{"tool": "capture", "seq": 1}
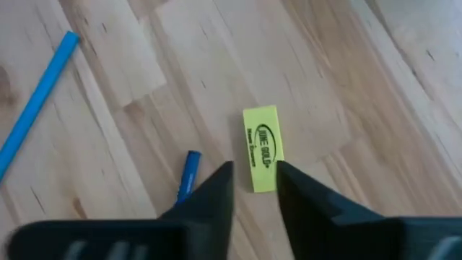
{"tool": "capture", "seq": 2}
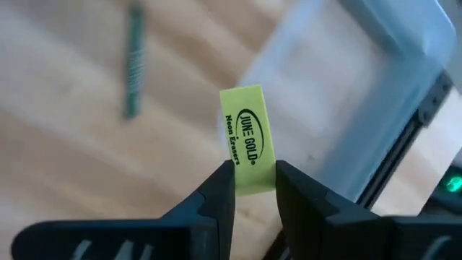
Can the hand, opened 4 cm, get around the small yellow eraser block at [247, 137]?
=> yes
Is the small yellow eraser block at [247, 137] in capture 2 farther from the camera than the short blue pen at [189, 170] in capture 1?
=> no
